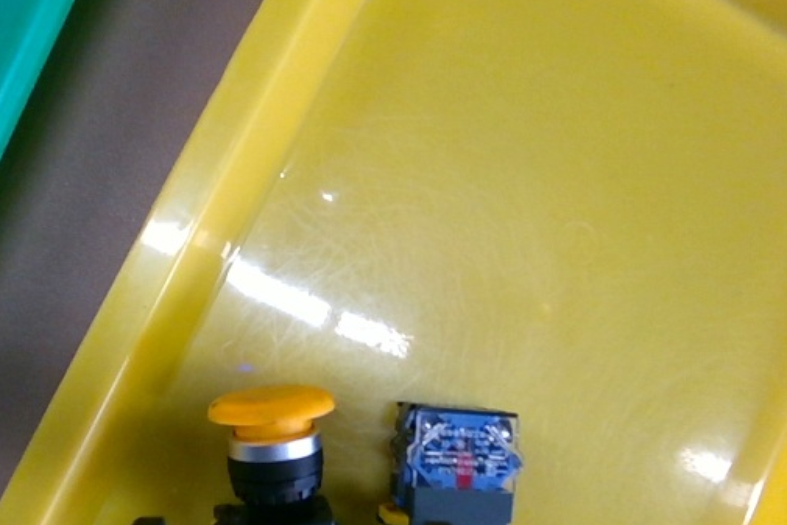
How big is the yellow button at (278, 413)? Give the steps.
True span: about 3.5 cm
Opposite edges: (208, 413), (326, 413)
Span in pixels = 326 - 208 = 118 px
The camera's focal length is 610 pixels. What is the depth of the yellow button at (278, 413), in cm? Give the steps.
Distance = focal length * true span / span in pixels = 610 * 3.5 / 118 = 18.1 cm
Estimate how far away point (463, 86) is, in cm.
21.6
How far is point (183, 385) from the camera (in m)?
0.20
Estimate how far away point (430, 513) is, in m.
0.18
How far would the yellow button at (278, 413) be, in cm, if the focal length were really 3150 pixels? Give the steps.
Distance = focal length * true span / span in pixels = 3150 * 3.5 / 118 = 93.4 cm
